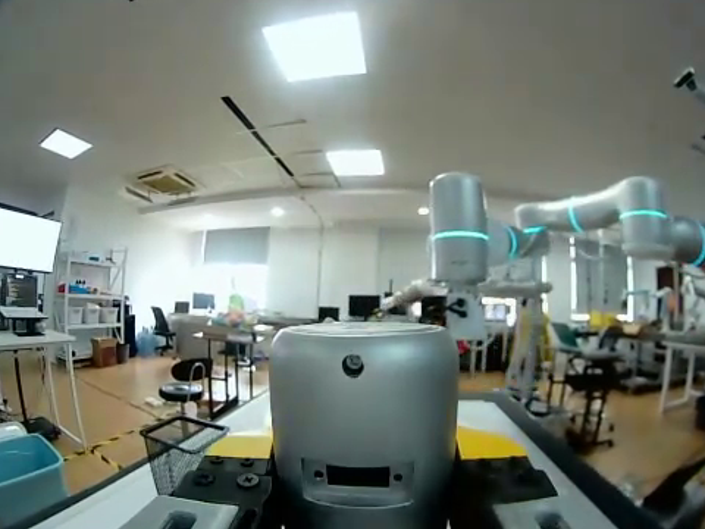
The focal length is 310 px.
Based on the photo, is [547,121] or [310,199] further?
[310,199]

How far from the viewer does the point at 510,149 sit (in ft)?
9.096

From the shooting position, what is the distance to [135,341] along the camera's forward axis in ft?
13.618

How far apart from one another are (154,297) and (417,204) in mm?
4727

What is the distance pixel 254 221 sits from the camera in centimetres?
526.2

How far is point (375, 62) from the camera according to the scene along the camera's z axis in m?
1.844

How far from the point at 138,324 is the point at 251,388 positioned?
3100mm

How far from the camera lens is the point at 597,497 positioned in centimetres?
21.1

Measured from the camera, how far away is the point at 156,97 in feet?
6.444

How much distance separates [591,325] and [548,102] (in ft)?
11.008

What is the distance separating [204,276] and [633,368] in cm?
688.6

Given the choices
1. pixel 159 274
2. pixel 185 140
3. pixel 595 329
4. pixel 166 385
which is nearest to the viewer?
pixel 166 385

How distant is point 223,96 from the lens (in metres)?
2.142

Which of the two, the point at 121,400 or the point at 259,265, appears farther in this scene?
the point at 259,265

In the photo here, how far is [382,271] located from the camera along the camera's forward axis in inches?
198.51

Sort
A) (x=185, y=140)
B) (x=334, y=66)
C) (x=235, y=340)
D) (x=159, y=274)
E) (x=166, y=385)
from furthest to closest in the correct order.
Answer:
(x=159, y=274) > (x=185, y=140) > (x=235, y=340) > (x=334, y=66) > (x=166, y=385)

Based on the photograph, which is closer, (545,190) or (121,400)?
(121,400)

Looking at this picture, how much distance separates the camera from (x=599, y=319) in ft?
11.232

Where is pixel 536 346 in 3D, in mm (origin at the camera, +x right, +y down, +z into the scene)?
(1432, 609, 2056)

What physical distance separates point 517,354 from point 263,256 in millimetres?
4250

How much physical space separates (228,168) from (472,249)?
12.273ft

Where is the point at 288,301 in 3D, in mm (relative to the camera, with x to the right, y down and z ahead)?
(-1054, 604, 5027)

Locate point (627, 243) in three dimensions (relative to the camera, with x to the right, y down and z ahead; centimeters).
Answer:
(59.3, -6.6, 47.9)
